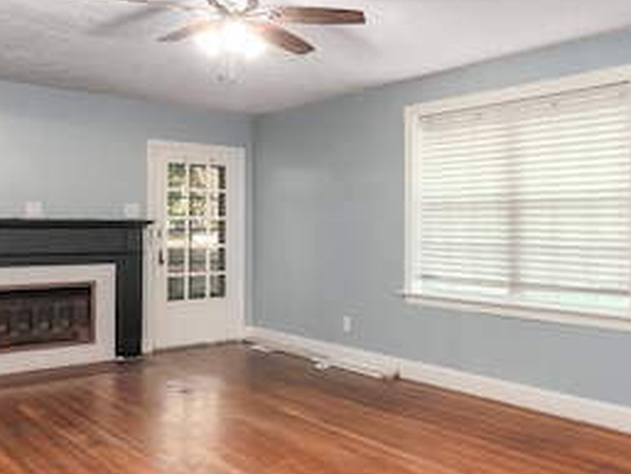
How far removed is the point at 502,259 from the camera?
471 cm

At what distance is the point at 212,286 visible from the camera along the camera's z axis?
721 centimetres

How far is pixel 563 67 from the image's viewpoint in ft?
13.8

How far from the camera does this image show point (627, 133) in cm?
389

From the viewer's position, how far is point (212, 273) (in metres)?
7.21

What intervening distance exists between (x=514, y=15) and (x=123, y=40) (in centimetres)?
246

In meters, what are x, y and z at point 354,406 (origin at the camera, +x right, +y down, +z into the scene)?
(0.29, 1.15, 4.55)

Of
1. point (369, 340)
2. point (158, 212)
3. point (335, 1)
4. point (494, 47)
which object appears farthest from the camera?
point (158, 212)

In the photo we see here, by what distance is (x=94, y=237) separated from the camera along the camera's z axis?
6282 mm

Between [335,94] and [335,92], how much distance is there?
11 cm

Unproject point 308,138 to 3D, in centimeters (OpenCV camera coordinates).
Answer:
(-3, -94, 659)

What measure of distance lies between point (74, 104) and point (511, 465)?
16.2 feet

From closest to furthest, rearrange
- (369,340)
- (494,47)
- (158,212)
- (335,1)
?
(335,1), (494,47), (369,340), (158,212)

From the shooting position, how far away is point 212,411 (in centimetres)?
449

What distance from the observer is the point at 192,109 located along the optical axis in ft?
22.9

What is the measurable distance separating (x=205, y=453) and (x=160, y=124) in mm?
3973

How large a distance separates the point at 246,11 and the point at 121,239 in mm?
3605

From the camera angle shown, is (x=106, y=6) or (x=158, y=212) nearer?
(x=106, y=6)

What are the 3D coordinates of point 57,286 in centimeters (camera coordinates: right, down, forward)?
(-216, 43, 614)

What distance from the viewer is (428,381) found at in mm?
5158

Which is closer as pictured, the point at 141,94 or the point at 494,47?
the point at 494,47

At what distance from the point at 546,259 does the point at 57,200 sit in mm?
4293
